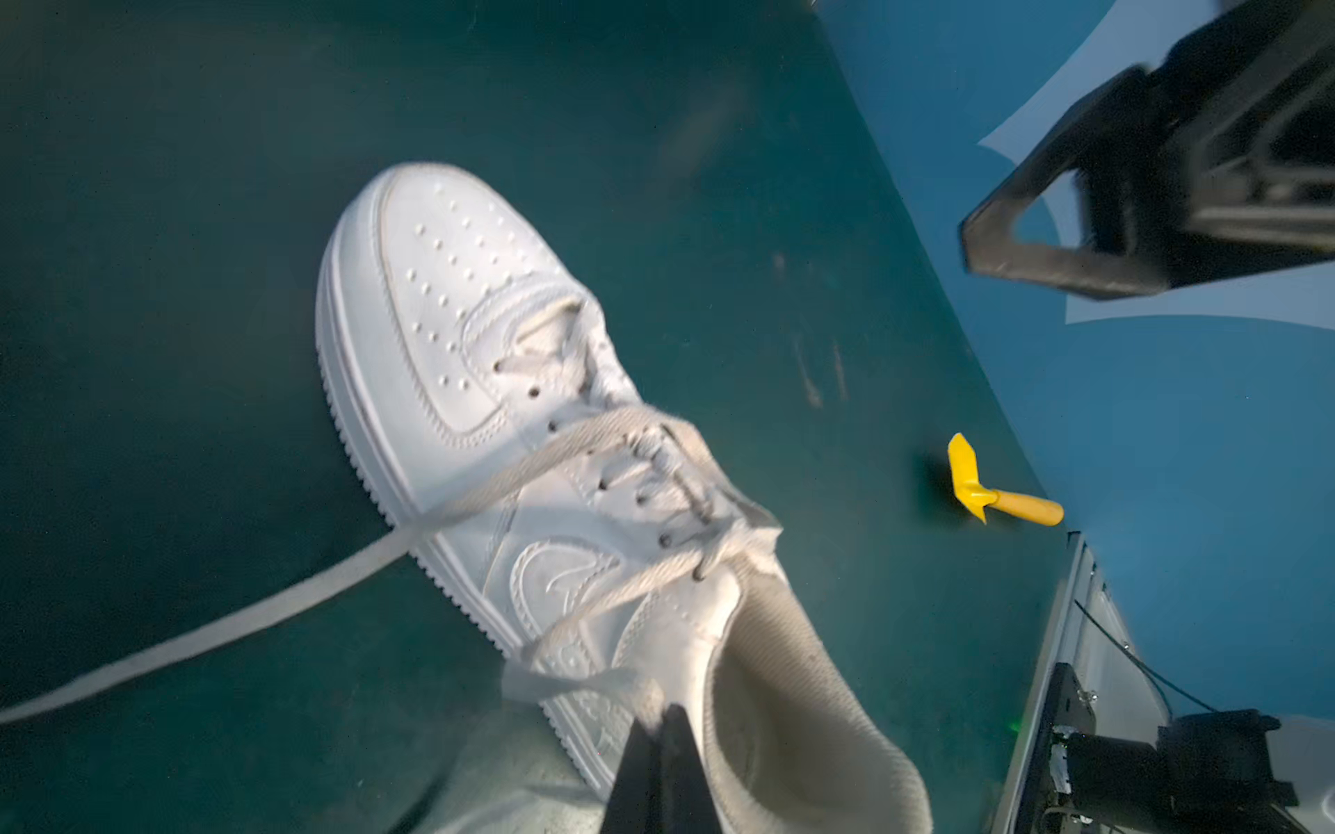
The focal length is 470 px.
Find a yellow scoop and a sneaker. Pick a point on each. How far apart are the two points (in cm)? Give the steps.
Yellow scoop: at (1031, 508), depth ≈ 48.5 cm
Sneaker: at (600, 551), depth ≈ 14.2 cm
Offset in the image plane ≈ 40.5 cm
Depth offset = 48.5 - 14.2 = 34.3 cm
Total distance = √(offset in the image plane² + depth offset²) = √(40.5² + 34.3²) = 53.1 cm
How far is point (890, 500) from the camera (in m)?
0.376
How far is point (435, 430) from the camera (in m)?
0.153
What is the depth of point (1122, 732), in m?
0.526
